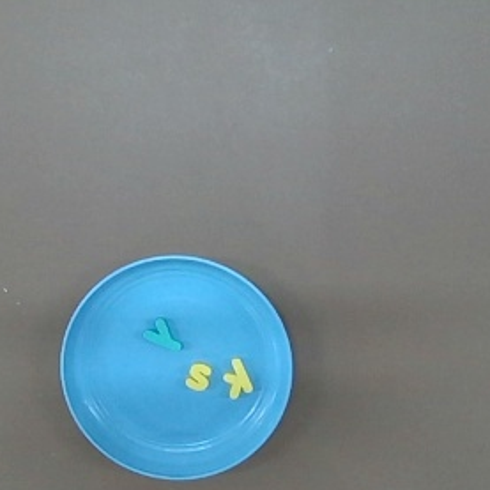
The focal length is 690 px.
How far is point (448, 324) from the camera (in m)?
0.596
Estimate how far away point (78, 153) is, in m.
0.585
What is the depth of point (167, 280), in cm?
59.0
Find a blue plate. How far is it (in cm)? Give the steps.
Pixel: (176, 354)
Opposite edges: (62, 367), (292, 367)
Size in pixels = 292 - 62 = 230 px
True size: about 19.7 cm
Distance from the camera = focal length * true size / size in pixels = 690 * 19.7 / 230 = 59.1 cm
